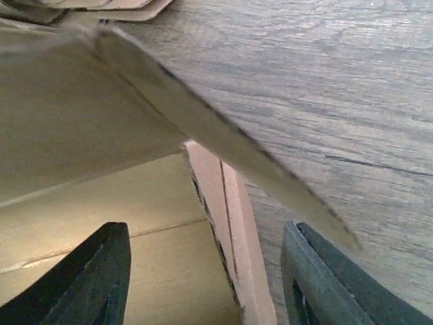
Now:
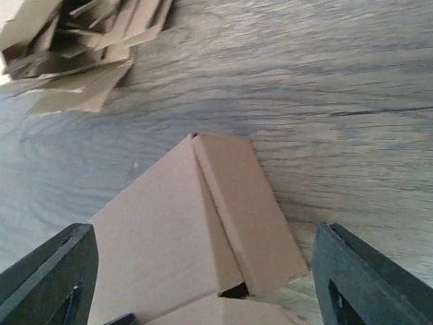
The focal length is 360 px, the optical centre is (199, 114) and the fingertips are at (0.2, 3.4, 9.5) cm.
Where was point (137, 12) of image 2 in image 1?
out of view
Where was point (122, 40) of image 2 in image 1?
[99, 8]
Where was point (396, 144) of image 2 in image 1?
[393, 201]
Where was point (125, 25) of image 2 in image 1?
out of view
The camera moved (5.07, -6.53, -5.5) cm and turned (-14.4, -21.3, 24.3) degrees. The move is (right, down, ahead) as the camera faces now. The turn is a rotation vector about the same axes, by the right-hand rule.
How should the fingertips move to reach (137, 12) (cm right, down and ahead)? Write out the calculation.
Match in image 1: out of view, so can't triangulate
Depth: about 32.5 cm
Right of the camera = (x - centre x) * depth / focal length = (137 - 199) * 32.5 / 360 = -5.6 cm
Down from the camera = (y - centre y) * depth / focal length = (12 - 114) * 32.5 / 360 = -9.2 cm
From the fingertips = (right, down, depth) - fingertips = (-5.6, -9.2, 32.5) - (0.2, 3.4, 9.5) = (-5.8, -12.6, 23.0) cm
Between the fingers? no
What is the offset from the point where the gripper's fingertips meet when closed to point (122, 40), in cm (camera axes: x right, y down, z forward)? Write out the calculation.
Match in image 1: (99, 8)
Lens distortion: small
Without the rotation = (99, 8) rotated by (14.4, 21.3, -24.3) degrees = (174, -62)
Disparity in y = -62 - 40 = -102 px
Pixels from centre = -62 - 114 = -176 px
Depth = (focal length * move down - pixels from centre * move ahead) / disparity = (360 * (-6.53) - (-176) * (-5.5)) / (-102) = (-2350.8 - 968) / (-102) = -3318.8 / (-102) = 32.5 cm
Right of the camera = (x - centre x) * depth / focal length = (122 - 199) * 32.5 / 360 = -7.0 cm
Down from the camera = (y - centre y) * depth / focal length = (40 - 114) * 32.5 / 360 = -6.7 cm
From the fingertips = (right, down, depth) - fingertips = (-7.0, -6.7, 32.5) - (0.2, 3.4, 9.5) = (-7.2, -10.1, 23.0) cm
Between the fingers? no
